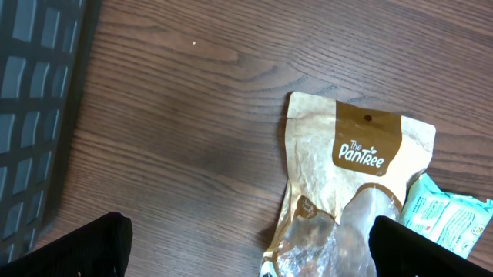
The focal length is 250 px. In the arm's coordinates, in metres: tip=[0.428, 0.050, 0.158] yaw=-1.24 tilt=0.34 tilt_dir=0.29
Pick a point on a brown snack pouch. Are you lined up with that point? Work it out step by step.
Brown snack pouch: at (360, 149)
Going straight down, the gripper lands at: (244, 153)
Gap right in the picture ≈ 0.106 m
Gap up in the picture ≈ 0.010 m
Picture right, in the arm's axes = (cos(yaw), sin(yaw)) = (cos(-1.24), sin(-1.24)) = (0.325, -0.946)
Picture up, in the arm's axes = (-sin(yaw), cos(yaw)) = (0.946, 0.325)
Move = gap right × picture right + gap up × picture up = 0.106 × (0.325, -0.946) + 0.010 × (0.946, 0.325) = (0.044, -0.097) m
Target = tip + move = (0.428, 0.050) + (0.044, -0.097) = (0.472, -0.047) m
Length of the move = √(0.044² + (-0.097)²) = 0.107 m
Lined up (within 0.02 m)? 0.107 ≥ 0.02, so no
